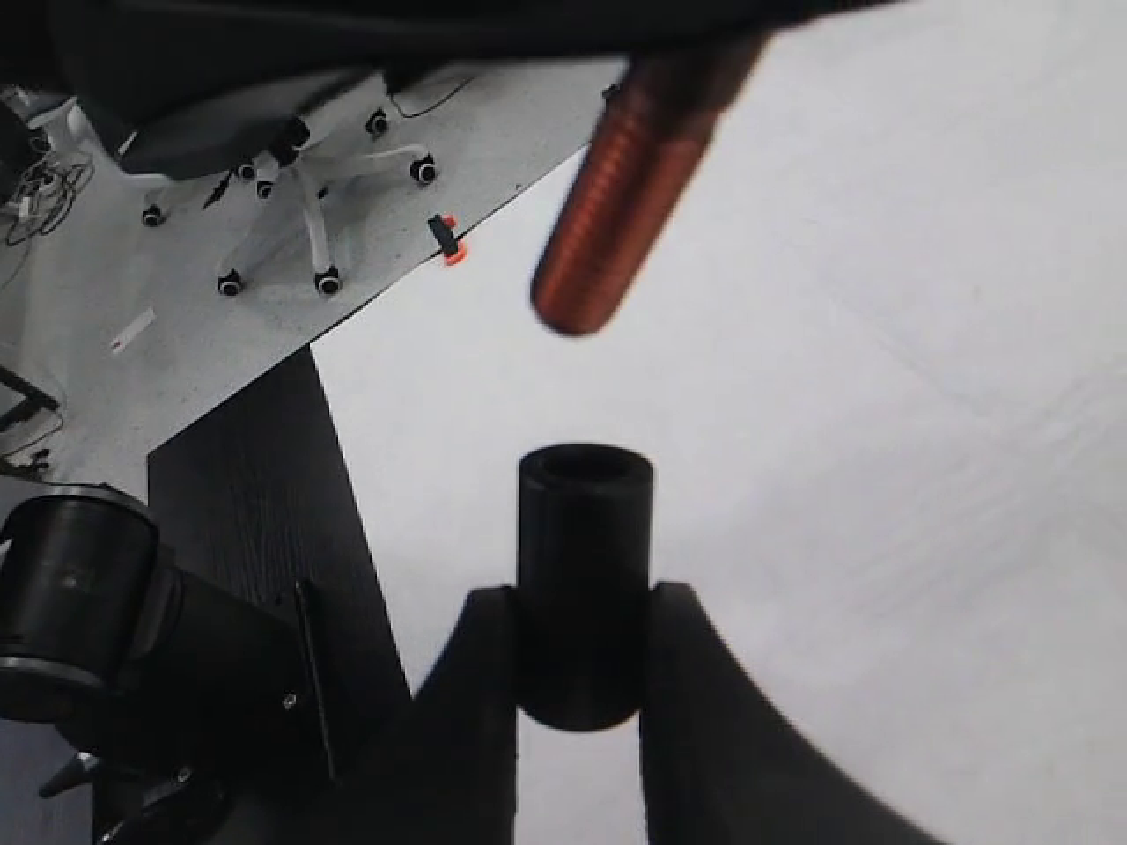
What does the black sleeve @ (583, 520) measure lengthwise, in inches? About 1.5 in
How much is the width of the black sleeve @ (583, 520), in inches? About 0.7 in
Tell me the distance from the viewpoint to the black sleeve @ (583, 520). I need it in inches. About 4.2 in
